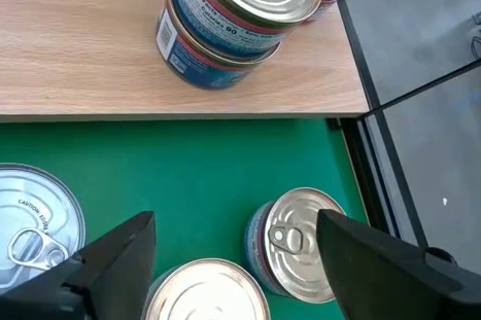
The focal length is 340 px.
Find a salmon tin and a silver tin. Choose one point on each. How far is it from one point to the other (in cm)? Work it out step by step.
Salmon tin: pixel (241, 16), depth ≈ 18.5 cm
Silver tin: pixel (5, 202), depth ≈ 19.6 cm
Difference in the image plane ≈ 17.3 cm
Depth difference = 19.6 − 18.5 = 1.1 cm
Distance = √(difference in the image plane² + depth difference²) = √(17.3² + 1.1²) = 17.3 cm
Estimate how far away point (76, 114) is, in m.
0.214
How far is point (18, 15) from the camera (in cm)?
21.4
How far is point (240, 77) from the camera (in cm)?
24.8
